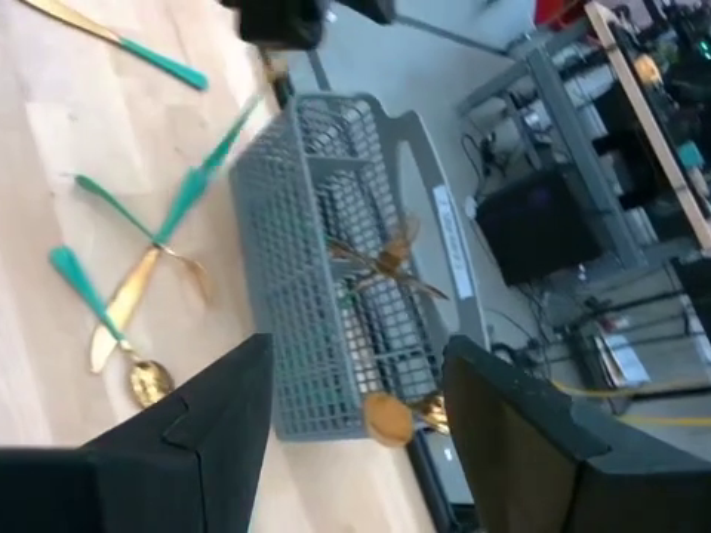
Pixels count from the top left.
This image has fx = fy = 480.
What about the spoon at (151, 379), within 190 mm of the jaw tips? Answer in JSON. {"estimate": false}
